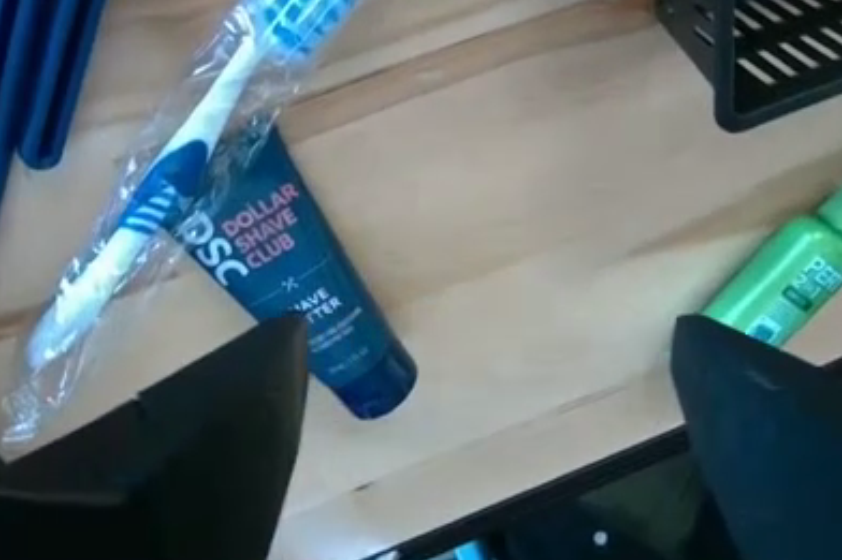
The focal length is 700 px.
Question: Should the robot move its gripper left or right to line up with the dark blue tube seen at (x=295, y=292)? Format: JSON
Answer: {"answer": "left"}

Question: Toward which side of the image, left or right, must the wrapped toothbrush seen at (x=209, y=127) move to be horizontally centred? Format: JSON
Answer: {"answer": "right"}

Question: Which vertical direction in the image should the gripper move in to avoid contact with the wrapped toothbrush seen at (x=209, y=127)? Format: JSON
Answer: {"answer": "down"}

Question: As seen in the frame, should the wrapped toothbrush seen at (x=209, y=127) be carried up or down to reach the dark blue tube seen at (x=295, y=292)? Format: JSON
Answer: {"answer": "down"}

